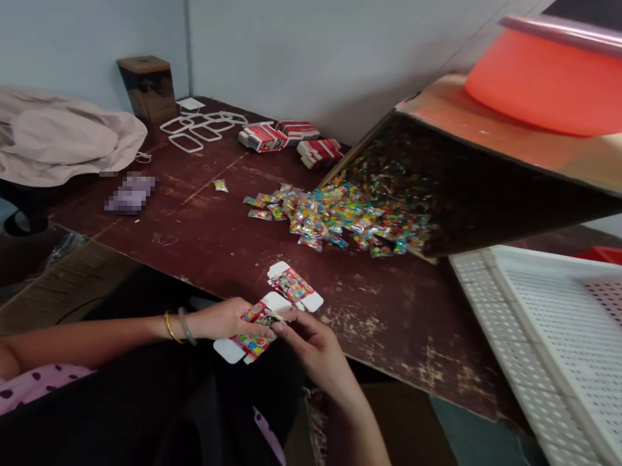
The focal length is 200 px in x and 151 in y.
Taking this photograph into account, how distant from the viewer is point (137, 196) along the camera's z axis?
39.7 centimetres

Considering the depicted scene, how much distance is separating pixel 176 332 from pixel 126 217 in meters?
0.369

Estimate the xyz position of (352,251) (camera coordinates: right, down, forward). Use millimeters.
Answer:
(95, 63, 584)

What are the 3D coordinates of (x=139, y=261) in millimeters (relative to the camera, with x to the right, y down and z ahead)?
(-342, 79, 328)

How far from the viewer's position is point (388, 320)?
1.697ft

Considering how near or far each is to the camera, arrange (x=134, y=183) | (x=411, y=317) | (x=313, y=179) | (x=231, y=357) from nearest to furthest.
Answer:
(x=231, y=357), (x=134, y=183), (x=411, y=317), (x=313, y=179)

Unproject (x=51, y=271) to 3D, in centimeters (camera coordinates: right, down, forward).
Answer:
(-69.7, 14.7, 35.8)

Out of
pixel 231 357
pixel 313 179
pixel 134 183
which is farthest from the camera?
pixel 313 179

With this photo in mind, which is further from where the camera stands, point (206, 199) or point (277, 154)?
point (277, 154)

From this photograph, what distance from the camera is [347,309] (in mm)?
482

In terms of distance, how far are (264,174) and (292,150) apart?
216mm

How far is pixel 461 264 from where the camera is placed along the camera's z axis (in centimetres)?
67.8

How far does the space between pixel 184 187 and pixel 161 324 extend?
0.439 m

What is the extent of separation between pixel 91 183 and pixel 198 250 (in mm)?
374

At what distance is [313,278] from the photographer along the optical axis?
1.607ft

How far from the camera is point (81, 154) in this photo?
1.003ft

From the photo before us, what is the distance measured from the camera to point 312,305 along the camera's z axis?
448 mm

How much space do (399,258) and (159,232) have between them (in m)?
0.619

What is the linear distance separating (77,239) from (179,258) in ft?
1.423

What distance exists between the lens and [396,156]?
2.362 feet

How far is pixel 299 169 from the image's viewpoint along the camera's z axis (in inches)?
27.96

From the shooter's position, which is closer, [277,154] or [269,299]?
[269,299]
